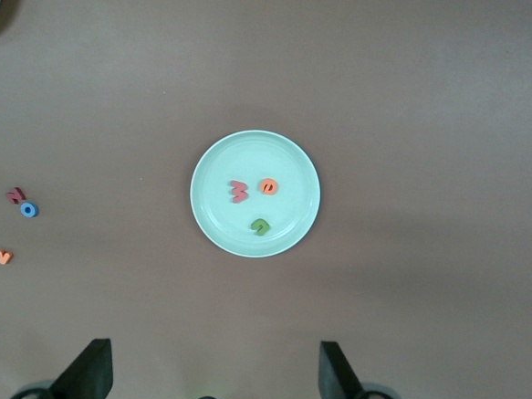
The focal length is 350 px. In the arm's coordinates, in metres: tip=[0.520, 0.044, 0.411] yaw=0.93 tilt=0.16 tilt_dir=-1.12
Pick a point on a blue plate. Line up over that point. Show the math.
Blue plate: at (249, 157)
Going straight down, the gripper lands at: (251, 193)
Error right in the image ≈ -0.002 m
Error up in the image ≈ 0.057 m
Image right, in the arm's axes = (cos(yaw), sin(yaw)) = (cos(0.93), sin(0.93)) = (0.598, 0.802)
Image up, in the arm's axes = (-sin(yaw), cos(yaw)) = (-0.802, 0.598)
Move = error right * image right + error up * image up = -0.002 * (0.598, 0.802) + 0.057 * (-0.802, 0.598) = (-0.047, 0.032) m
Goal = tip + move = (0.520, 0.044) + (-0.047, 0.032) = (0.473, 0.076) m
Length of the move = sqrt((-0.047)^2 + 0.032^2) = 0.057 m
Lined up to begin with (within 0.02 m)? 0.057 >= 0.02, so no
